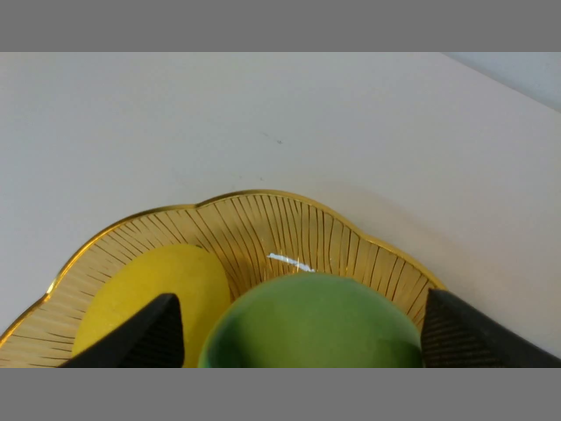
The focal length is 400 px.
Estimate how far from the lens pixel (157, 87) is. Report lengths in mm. 270 mm
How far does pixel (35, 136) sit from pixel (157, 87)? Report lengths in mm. 85 mm
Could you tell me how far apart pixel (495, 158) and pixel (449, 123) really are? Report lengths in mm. 34 mm
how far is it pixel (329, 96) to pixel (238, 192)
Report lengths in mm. 89 mm
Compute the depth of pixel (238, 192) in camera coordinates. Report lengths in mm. 231 mm
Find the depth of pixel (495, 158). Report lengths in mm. 232 mm
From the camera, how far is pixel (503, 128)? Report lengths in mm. 240 mm
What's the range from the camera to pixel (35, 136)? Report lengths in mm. 261 mm
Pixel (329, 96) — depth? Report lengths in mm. 258 mm
